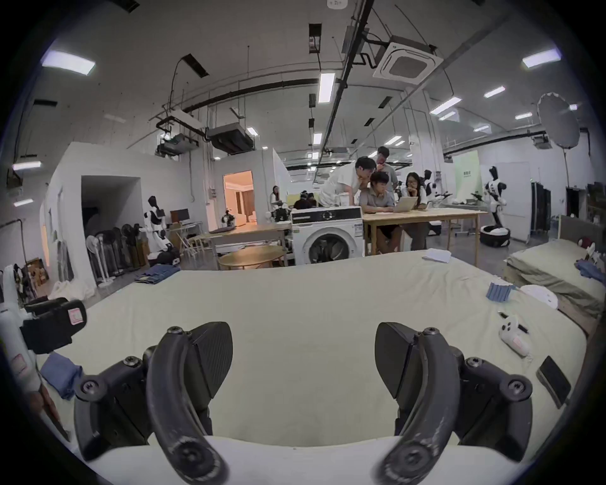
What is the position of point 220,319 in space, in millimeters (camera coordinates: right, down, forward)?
(-267, 247, 509)

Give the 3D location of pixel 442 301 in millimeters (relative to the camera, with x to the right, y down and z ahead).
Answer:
(449, 191, 447)

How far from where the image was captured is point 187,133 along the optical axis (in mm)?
4425

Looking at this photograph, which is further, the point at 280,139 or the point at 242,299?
the point at 280,139

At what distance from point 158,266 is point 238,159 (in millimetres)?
5956

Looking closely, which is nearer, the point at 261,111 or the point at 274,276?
the point at 274,276

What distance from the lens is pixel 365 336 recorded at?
0.39 m

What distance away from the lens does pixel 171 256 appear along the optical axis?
301.4 cm

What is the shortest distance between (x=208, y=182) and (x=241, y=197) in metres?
1.39

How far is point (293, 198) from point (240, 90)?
4.65 metres

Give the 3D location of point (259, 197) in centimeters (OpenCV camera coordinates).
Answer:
(-154.4, -161.9, 614.3)

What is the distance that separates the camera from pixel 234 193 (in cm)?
643.3

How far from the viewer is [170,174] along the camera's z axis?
445.6cm

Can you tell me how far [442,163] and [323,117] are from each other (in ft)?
18.02

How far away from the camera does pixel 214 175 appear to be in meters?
5.94

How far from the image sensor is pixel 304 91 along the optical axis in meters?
5.05

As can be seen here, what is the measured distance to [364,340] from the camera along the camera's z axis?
0.38m

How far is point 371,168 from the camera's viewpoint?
1849 millimetres

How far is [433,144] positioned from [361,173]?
221.65 inches

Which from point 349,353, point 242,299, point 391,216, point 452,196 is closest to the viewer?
point 349,353

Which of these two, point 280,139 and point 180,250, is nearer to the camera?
point 180,250

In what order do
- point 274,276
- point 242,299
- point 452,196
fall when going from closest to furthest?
point 242,299 < point 274,276 < point 452,196

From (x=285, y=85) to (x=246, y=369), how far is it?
178.83 inches
